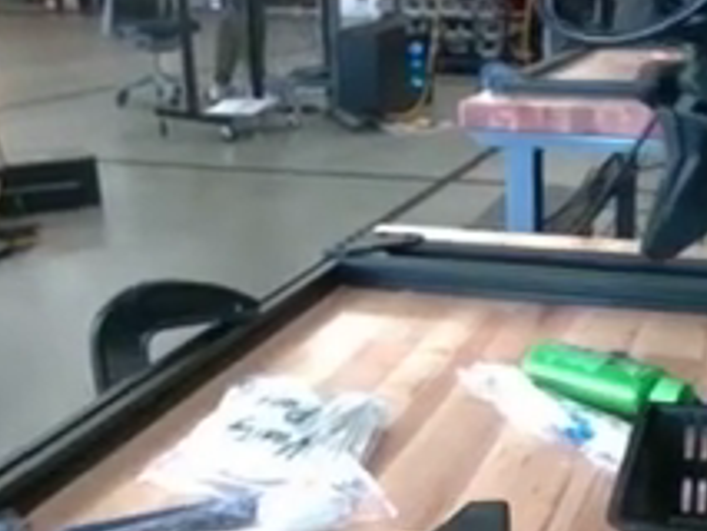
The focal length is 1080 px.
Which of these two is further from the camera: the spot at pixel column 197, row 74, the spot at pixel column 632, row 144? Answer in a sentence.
Of the spot at pixel column 197, row 74 and the spot at pixel column 632, row 144, the one with the larger depth is the spot at pixel column 197, row 74.

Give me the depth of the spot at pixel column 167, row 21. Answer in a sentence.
The spot at pixel column 167, row 21 lies at roughly 4.70 metres from the camera.

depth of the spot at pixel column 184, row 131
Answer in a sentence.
Measured from the camera, the spot at pixel column 184, row 131 is 4.89 metres away.

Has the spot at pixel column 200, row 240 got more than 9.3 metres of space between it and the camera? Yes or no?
no

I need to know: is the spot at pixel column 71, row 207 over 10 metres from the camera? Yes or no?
no

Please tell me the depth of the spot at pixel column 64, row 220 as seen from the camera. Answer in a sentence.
Measured from the camera, the spot at pixel column 64, row 220 is 4.16 metres away.

